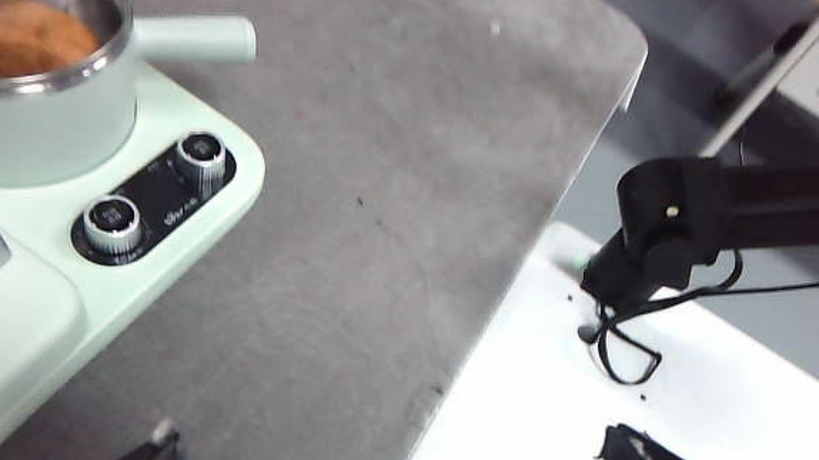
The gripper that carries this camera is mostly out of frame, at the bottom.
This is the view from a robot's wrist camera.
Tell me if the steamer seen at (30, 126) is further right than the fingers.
No.
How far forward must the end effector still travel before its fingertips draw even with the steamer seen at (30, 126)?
Approximately 28.7 centimeters.
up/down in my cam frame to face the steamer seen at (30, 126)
Needs to go up.
